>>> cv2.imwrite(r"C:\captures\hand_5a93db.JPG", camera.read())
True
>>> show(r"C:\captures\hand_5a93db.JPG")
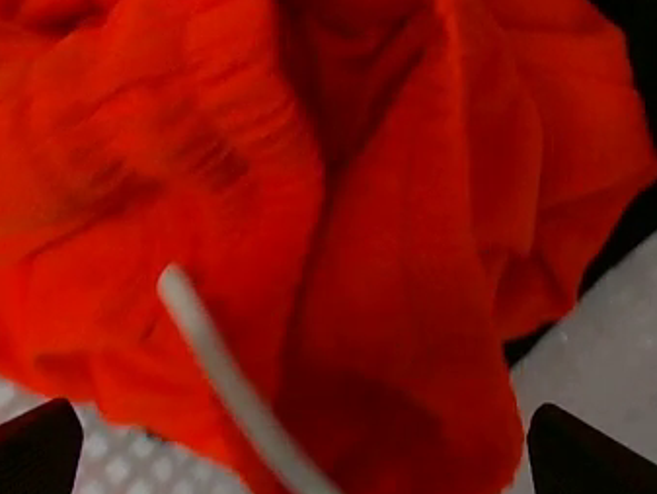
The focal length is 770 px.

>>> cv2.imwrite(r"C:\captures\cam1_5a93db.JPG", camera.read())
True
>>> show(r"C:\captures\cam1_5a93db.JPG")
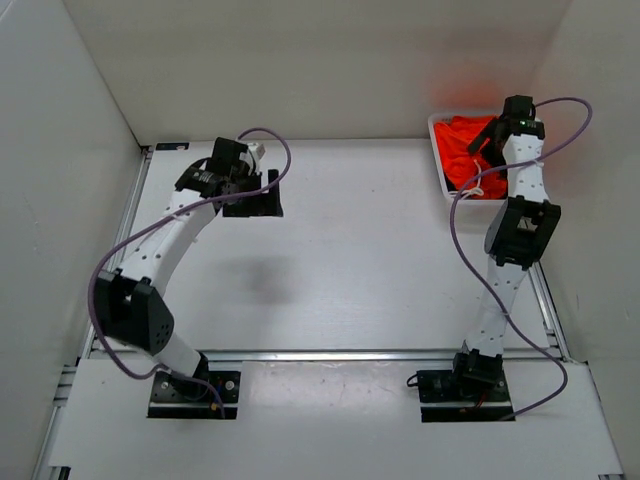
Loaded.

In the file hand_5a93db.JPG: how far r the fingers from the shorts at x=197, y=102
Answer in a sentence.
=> The shorts at x=197, y=102 is located 61mm from the end effector's fingertips.
